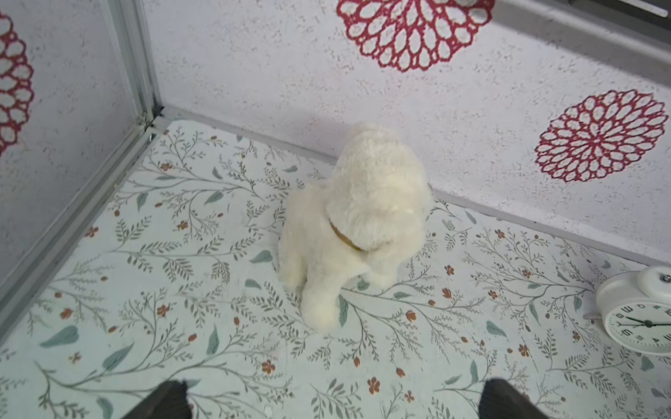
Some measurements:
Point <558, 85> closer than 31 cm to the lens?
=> Nope
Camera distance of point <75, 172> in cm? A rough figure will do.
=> The estimated depth of point <75, 172> from the camera is 47 cm.
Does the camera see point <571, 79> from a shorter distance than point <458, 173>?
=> Yep
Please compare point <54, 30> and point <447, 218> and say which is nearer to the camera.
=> When point <54, 30> and point <447, 218> are compared by distance to the camera, the closer is point <54, 30>.
